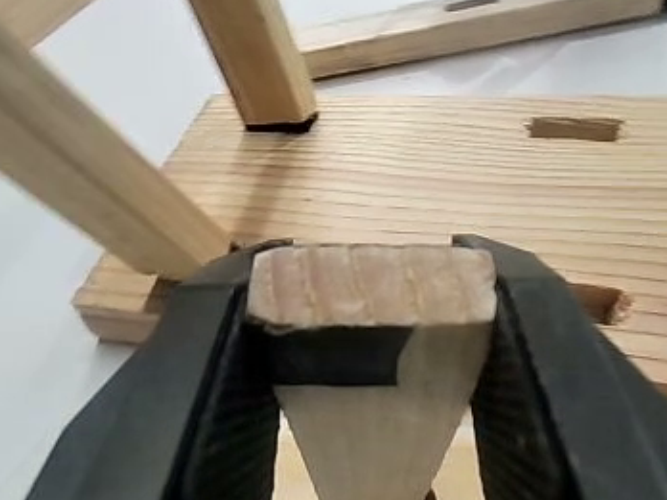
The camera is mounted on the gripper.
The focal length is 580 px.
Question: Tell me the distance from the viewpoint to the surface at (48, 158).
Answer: The image puts the surface at (48, 158) at a depth of 15.7 cm.

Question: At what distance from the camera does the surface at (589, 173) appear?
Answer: From where the picture was taken, the surface at (589, 173) is about 21.8 cm away.

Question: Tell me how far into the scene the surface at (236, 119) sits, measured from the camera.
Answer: Seen from the camera, the surface at (236, 119) lies at a depth of 28.8 cm.

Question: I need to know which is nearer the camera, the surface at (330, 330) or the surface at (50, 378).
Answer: Of the two, the surface at (330, 330) and the surface at (50, 378), the one nearest the camera is the surface at (330, 330).

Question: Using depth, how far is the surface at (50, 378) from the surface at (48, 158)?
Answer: The distance separating the surface at (50, 378) and the surface at (48, 158) is roughly 12.0 cm.

